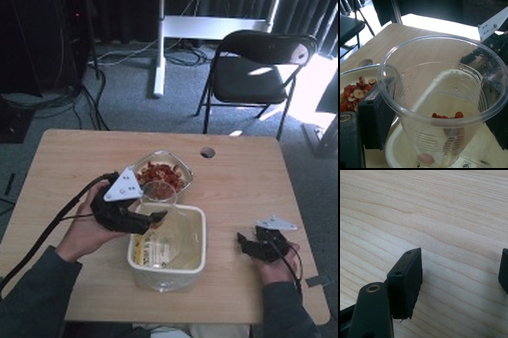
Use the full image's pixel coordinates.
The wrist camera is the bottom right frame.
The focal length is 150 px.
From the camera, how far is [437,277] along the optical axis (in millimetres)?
111

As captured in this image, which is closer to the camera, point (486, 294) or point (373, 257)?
point (486, 294)

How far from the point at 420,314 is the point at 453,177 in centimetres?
14.2

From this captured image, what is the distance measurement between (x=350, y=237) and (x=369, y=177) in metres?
0.080

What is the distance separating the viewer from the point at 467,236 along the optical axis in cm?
12.5

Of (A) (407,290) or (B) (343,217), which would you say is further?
(B) (343,217)

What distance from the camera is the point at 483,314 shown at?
95 mm

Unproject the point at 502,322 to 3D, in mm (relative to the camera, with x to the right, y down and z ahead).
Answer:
(50, 44, 90)

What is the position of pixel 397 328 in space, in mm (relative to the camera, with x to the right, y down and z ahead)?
(-16, 47, 99)

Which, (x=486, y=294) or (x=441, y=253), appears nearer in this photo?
(x=486, y=294)

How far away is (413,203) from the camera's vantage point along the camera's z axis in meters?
0.151

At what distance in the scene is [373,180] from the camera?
0.578ft

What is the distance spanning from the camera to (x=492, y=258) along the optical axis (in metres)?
0.112

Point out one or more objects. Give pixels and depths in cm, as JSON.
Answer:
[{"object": "table", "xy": [473, 208], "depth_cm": 13.9}]

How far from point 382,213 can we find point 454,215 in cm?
6.8

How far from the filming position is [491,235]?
12.2 cm

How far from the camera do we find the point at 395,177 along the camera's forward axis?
0.573ft

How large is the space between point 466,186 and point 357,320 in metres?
0.153
